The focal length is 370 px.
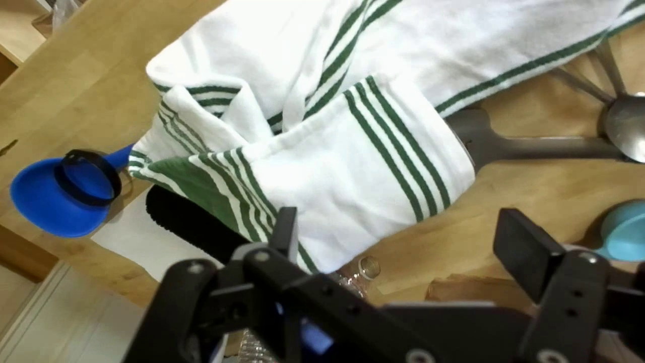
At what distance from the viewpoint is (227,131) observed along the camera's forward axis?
24.9 centimetres

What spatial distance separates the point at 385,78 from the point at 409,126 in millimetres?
43

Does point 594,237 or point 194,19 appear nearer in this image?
point 194,19

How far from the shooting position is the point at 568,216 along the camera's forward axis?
397 millimetres

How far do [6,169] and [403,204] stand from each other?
422 millimetres

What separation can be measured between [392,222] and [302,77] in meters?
0.125

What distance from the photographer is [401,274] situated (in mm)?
482

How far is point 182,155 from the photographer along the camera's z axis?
0.972ft

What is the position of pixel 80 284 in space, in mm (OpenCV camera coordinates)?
(-1039, 432, 1574)

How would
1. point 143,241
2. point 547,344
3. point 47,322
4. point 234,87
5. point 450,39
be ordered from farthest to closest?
point 47,322 → point 143,241 → point 450,39 → point 234,87 → point 547,344

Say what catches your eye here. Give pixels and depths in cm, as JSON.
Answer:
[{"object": "spatula", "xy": [539, 148], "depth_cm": 33.2}, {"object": "bottle", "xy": [369, 268], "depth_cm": 43.8}]

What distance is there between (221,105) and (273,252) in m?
0.162

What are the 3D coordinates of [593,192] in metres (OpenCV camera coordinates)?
(0.271, 0.010, 0.374)

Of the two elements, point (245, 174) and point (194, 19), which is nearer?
point (245, 174)

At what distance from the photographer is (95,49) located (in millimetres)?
302

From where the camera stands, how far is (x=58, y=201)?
380mm

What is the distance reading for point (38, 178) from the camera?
1.182 ft

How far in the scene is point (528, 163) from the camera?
35.6cm
